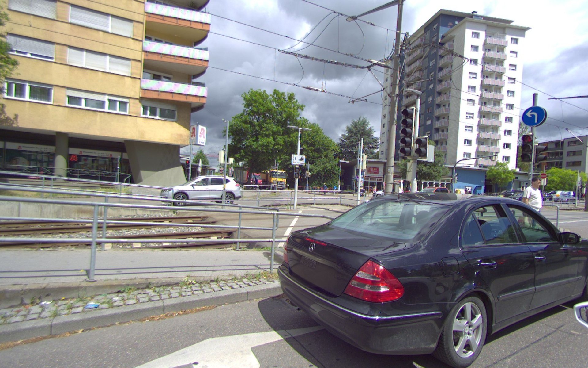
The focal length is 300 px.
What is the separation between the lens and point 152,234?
314 inches

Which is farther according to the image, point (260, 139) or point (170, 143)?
point (260, 139)

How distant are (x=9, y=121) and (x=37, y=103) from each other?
1.94 m

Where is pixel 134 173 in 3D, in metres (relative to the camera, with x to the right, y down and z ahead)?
(-13.09, -1.01, 24.44)

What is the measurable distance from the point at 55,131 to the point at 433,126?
7115 cm

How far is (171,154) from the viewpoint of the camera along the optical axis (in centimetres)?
2534

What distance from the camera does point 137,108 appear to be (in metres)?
23.0

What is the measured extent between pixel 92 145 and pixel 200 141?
30.2 ft

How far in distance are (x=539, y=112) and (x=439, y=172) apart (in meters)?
43.0

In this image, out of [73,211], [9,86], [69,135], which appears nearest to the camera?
[73,211]

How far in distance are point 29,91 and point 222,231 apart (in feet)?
85.1

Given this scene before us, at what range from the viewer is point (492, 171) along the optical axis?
46360 millimetres

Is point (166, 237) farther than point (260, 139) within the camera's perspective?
No

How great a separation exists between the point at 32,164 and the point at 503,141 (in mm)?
79156

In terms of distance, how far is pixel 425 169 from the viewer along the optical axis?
48.9 meters

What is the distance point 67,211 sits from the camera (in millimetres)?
11101

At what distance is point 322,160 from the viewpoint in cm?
6160

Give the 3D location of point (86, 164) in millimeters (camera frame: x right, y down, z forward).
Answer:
(-17459, -1744, 25055)

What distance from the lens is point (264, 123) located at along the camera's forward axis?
30.6m

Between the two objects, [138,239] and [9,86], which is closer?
[138,239]

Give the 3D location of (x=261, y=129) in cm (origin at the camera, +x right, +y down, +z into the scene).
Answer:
(-366, -581, 3231)

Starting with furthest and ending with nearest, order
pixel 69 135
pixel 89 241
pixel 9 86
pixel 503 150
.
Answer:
pixel 503 150
pixel 69 135
pixel 9 86
pixel 89 241

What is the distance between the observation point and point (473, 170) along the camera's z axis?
61775mm
